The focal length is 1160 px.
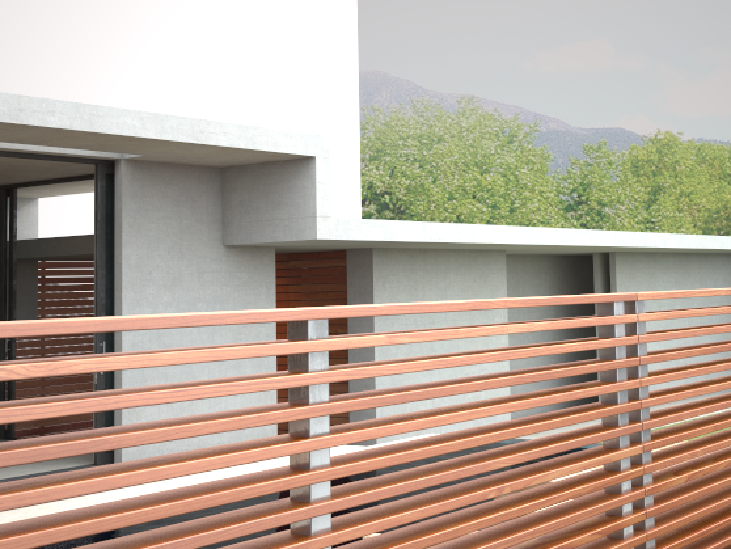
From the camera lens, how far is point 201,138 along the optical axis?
1163cm

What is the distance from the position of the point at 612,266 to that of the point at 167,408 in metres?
10.7

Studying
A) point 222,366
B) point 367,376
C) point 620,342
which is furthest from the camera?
point 222,366

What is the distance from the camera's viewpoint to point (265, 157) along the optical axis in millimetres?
12950

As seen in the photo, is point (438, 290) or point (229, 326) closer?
point (229, 326)

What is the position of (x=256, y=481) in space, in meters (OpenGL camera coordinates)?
(-0.27, -0.52, -3.02)

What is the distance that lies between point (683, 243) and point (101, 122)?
488 inches

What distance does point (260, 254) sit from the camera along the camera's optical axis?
1432 centimetres

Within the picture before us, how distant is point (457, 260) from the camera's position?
687 inches

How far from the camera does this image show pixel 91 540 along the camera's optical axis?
905 cm

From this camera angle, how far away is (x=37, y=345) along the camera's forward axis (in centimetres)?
1812

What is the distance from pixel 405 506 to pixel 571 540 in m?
0.90

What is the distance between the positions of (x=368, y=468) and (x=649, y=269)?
1985 centimetres

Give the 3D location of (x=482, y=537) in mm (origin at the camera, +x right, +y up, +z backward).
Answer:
(387, -855, -3846)

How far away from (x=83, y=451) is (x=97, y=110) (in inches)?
335

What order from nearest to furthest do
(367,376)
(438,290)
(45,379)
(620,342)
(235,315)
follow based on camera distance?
(235,315)
(367,376)
(620,342)
(438,290)
(45,379)

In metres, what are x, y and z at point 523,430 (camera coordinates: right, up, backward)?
(0.53, -0.52, -3.91)

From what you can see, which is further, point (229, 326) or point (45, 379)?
point (45, 379)

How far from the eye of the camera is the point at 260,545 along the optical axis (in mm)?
3083

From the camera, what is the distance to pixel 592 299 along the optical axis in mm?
4310

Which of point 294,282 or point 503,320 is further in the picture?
point 503,320

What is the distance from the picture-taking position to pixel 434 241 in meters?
14.5

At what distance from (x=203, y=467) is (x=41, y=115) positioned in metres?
8.01
